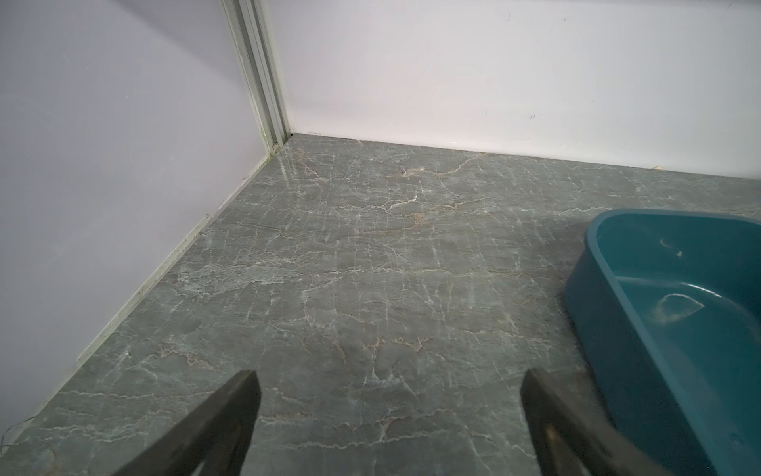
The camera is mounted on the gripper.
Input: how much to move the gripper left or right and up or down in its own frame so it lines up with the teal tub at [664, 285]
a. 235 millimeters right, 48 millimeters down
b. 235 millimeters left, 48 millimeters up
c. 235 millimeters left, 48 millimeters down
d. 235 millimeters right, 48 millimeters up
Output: a
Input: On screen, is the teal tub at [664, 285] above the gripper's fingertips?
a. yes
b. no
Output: a
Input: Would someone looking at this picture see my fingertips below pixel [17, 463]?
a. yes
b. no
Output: b
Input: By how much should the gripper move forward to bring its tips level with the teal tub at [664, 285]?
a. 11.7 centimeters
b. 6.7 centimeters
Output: a
